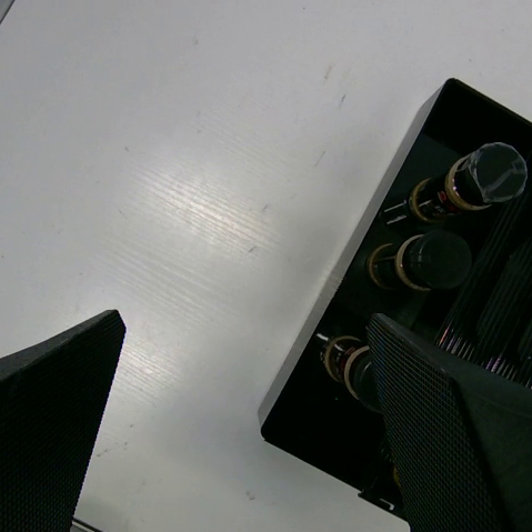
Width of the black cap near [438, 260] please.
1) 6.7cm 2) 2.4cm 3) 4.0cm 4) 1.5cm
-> 3)
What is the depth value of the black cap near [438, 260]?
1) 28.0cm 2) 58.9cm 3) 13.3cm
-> 1)
